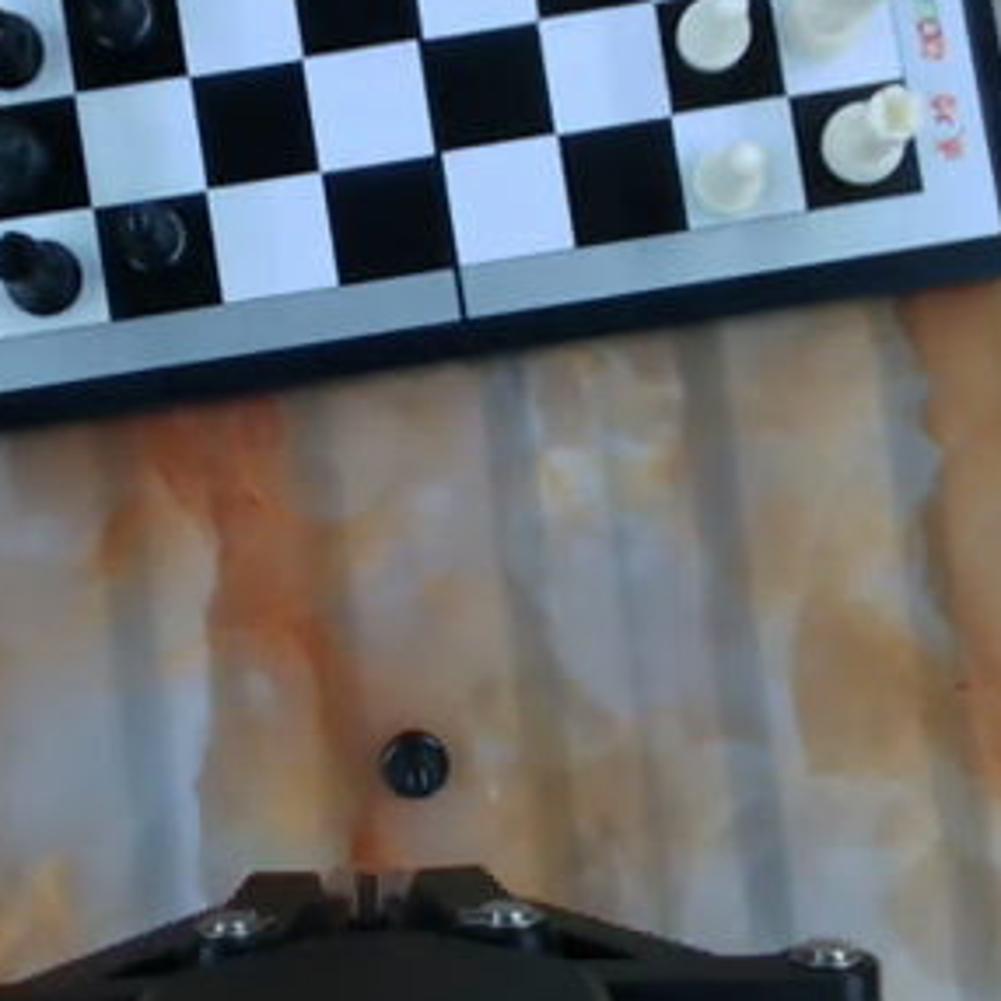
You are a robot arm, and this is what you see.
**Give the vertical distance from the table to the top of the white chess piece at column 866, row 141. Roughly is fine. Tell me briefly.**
Its top is 4 cm up.

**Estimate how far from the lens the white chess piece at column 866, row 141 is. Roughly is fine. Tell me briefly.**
Close to 29 cm.

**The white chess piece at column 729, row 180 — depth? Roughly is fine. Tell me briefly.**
Roughly 29 cm.

